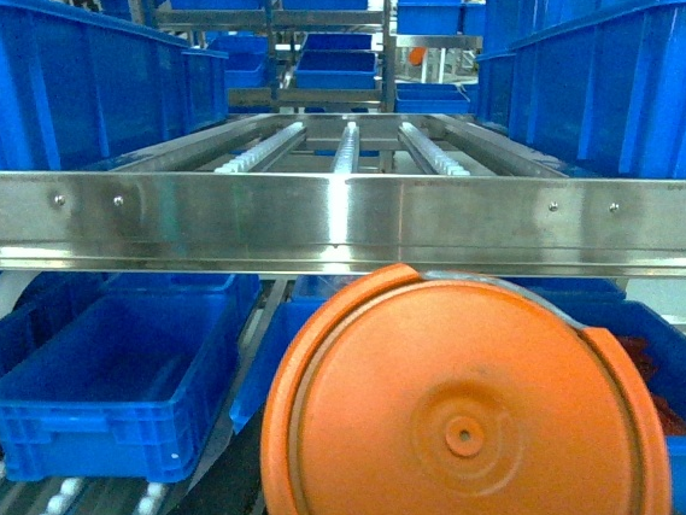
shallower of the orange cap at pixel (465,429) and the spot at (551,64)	The orange cap at pixel (465,429)
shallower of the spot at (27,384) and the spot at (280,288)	The spot at (27,384)
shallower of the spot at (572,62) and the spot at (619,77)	The spot at (619,77)
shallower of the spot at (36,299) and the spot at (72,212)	The spot at (72,212)
